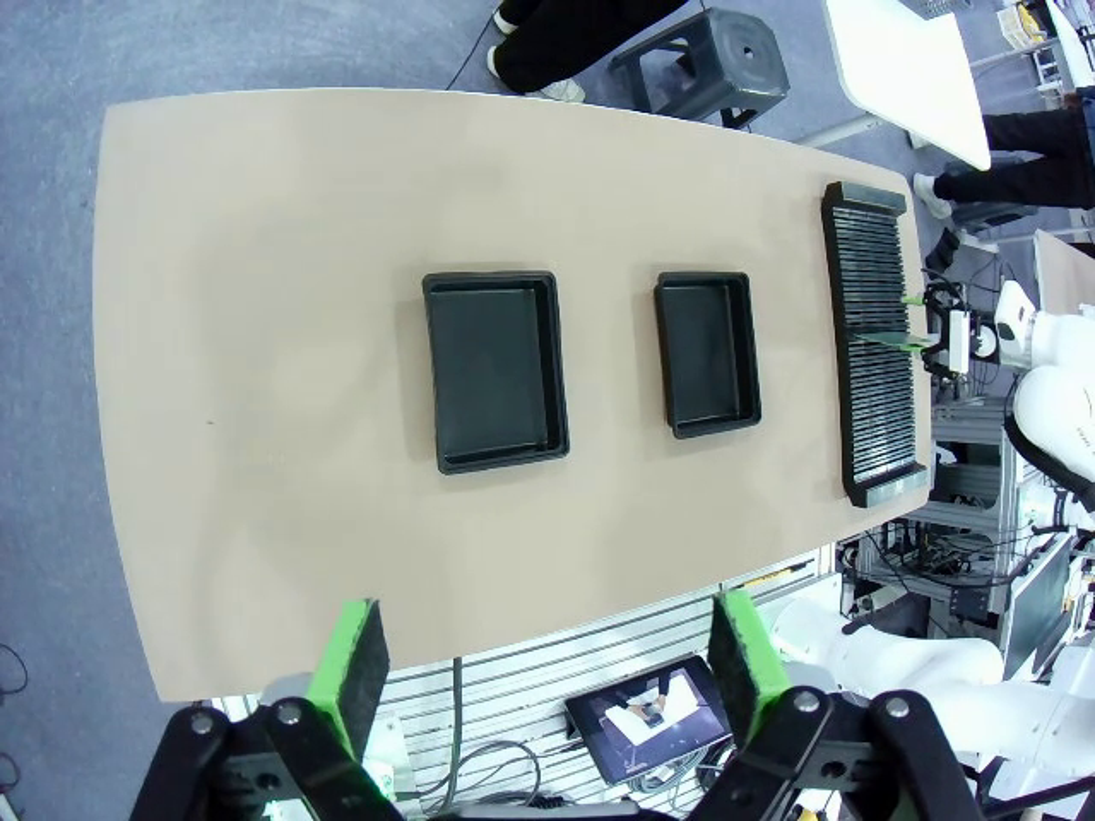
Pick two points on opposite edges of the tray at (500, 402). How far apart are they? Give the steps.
Physical size ≈ 18.8 cm
Opposite edges: (488, 275), (504, 466)
Size in the image = √((504 - 488)² + (466 - 275)²) = 192 px
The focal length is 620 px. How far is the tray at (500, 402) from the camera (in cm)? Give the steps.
Depth = focal length · physical size / size in the image = 620 · 18.8 / 192 = 60.7 cm
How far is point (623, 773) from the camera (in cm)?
74.4
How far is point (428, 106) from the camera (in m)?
0.576
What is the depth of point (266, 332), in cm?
52.7
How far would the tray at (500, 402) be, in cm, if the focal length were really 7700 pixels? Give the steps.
Depth = focal length · physical size / size in the image = 7700 · 18.8 / 192 = 754.0 cm
